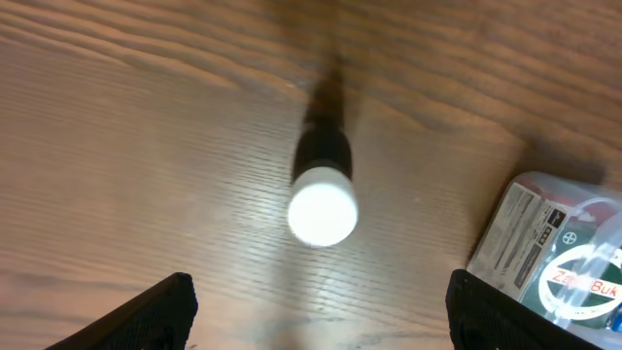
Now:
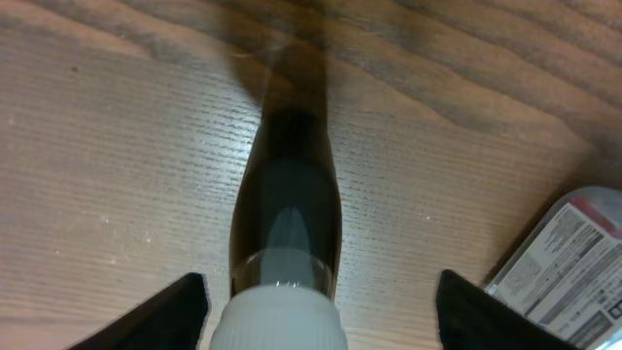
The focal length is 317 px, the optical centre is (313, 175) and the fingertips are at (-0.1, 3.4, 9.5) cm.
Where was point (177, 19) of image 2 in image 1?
[256, 66]
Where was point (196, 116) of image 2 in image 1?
[262, 124]
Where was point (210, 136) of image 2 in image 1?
[269, 138]
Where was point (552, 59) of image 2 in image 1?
[482, 85]
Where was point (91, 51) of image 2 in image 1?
[207, 85]
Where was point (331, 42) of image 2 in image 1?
[345, 77]
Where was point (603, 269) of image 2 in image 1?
[534, 217]
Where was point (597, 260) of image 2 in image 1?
[531, 211]
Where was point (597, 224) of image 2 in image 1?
[530, 190]
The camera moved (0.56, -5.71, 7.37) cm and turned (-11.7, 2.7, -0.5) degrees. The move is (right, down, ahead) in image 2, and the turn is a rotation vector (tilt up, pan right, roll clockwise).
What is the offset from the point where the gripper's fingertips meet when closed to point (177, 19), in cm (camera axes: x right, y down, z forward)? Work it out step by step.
Same point in image 1: (256, 66)
Lens distortion: small
With the camera's turn undone = (256, 66) rotated by (11.7, -2.7, 0.5) degrees = (235, -15)
Parallax in x = 235 − 177 = 58 px
Pixels from centre = 235 − 313 = -78 px
Depth = (focal length × move right − pixels from centre × move ahead) / parallax = (317 × 0.56 − (-78) × 7.37) / 58 = (177.52 − (-574.86)) / 58 = 752.38 / 58 = 13.0 cm
Right of the camera ≈ -5.7 cm
Down from the camera ≈ -6.5 cm
Offset = (right, down, depth) − fingertips = (-5.7, -6.5, 13.0) − (-0.1, 3.4, 9.5) = (-5.6, -9.9, 3.5) cm
Is that point where the fingertips would close? no
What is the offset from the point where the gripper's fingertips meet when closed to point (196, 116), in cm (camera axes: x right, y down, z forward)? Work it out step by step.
Same point in image 1: (262, 124)
Lens distortion: small
With the camera's turn undone = (262, 124) rotated by (11.7, -2.7, 0.5) degrees = (244, 53)
Parallax in y = 53 − 116 = -63 px
Pixels from centre = 53 − 175 = -122 px
Depth = (focal length × move down − pixels from centre × move ahead) / parallax = (317 × (-5.71) − (-122) × 7.37) / (-63) = (-1810.07 − (-899.14)) / (-63) = -910.93 / (-63) = 14.5 cm
Right of the camera = (x − centre x) × depth / focal length = (196 − 313) × 14.5 / 317 = -5.4 cm
Down from the camera = (y − centre y) × depth / focal length = (116 − 175) × 14.5 / 317 = -2.7 cm
Offset = (right, down, depth) − fingertips = (-5.4, -2.7, 14.5) − (-0.1, 3.4, 9.5) = (-5.3, -6.1, 5.0) cm
Is that point where the fingertips would close? no
